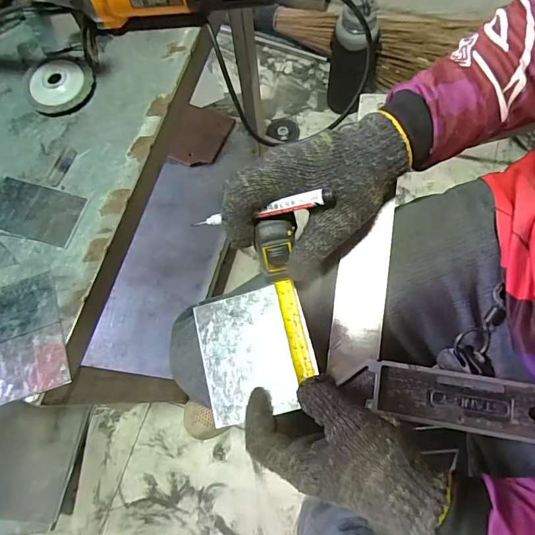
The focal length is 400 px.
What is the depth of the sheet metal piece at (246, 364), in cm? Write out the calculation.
Opposite edges: (246, 292), (276, 414)
Real span ≈ 11.3 cm
Span in pixels = √((276 - 246)² + (414 - 292)²) = 126 px
Depth = focal length · real span / span in pixels = 400 · 11.3 / 126 = 35.9 cm
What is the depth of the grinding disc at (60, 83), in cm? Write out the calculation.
Opposite edges: (26, 85), (95, 85)
Real span ≈ 7.7 cm
Span in pixels = 95 - 26 = 69 px
Depth = focal length · real span / span in pixels = 400 · 7.7 / 69 = 44.6 cm
